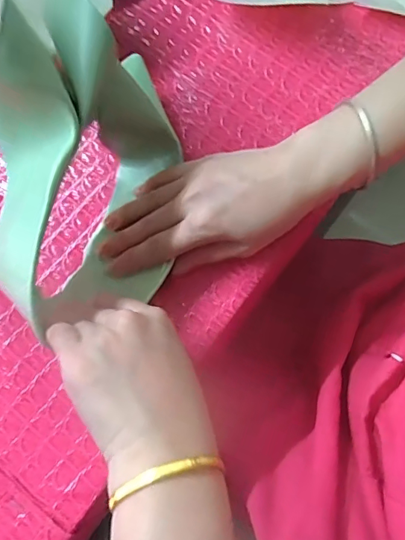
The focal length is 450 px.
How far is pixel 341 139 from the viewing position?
10.69 inches

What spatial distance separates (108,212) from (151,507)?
209 millimetres

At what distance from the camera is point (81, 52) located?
0.248m

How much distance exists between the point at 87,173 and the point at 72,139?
0.111m

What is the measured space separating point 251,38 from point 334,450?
0.344 m

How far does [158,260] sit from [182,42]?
19.2 cm

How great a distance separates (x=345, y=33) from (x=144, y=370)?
0.309m

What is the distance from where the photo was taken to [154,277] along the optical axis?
1.007ft

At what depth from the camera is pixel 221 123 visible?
0.348 m

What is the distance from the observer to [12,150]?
0.885ft

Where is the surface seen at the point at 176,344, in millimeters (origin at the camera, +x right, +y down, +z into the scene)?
(-14, 39, 239)

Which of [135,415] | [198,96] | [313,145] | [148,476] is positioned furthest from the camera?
[198,96]

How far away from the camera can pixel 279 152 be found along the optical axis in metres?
0.288

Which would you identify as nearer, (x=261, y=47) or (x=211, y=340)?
(x=211, y=340)

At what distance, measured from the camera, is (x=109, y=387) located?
0.212m

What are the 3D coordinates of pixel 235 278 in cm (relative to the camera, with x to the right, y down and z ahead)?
(2.4, 0.6, 31.8)

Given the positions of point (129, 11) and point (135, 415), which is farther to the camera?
point (129, 11)

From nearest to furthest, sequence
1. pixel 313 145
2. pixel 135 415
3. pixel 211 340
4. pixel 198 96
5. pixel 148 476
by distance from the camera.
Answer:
pixel 148 476, pixel 135 415, pixel 313 145, pixel 211 340, pixel 198 96

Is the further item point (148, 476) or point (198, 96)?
point (198, 96)

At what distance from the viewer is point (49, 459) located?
11.73 inches

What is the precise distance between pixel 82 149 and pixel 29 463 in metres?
0.230

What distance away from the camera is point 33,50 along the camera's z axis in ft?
0.727

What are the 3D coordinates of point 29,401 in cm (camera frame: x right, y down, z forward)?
(-11.7, 8.9, 30.7)
